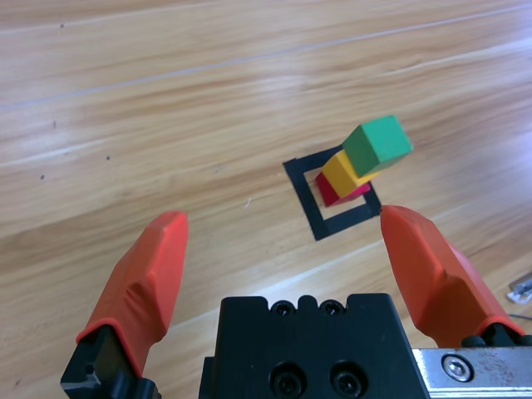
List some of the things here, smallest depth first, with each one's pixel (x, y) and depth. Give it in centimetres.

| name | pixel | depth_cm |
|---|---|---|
| silver metal part | [503, 372] | 7.2 |
| silver metal part | [459, 370] | 7.3 |
| green cube | [376, 145] | 29.4 |
| yellow cube | [339, 171] | 33.5 |
| red cube | [330, 198] | 38.3 |
| black square frame | [322, 229] | 38.7 |

